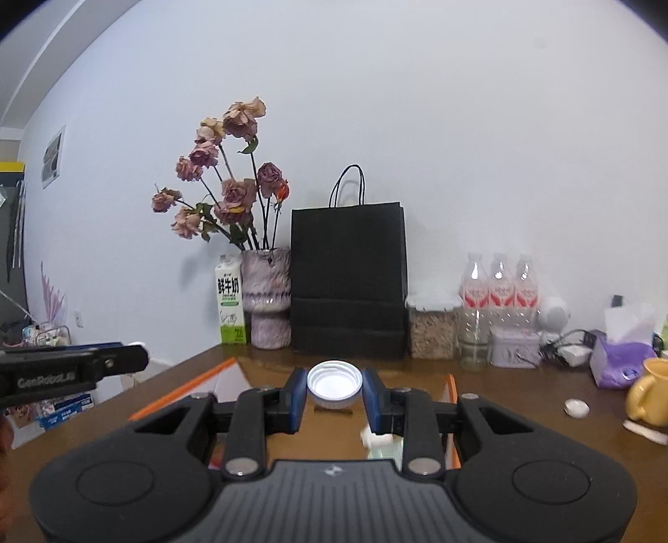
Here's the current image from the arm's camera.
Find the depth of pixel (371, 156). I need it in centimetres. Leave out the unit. 69.2
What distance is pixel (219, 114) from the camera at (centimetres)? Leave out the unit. 79.6
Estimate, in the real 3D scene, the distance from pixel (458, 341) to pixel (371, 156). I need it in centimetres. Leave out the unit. 47.2
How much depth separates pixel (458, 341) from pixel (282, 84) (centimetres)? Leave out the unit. 12.4
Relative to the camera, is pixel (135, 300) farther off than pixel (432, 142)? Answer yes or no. yes
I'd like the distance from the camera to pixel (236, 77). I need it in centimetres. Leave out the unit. 75.6
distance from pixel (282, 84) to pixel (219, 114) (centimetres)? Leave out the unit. 22.8
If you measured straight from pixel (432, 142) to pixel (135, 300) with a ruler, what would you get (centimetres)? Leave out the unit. 115.7
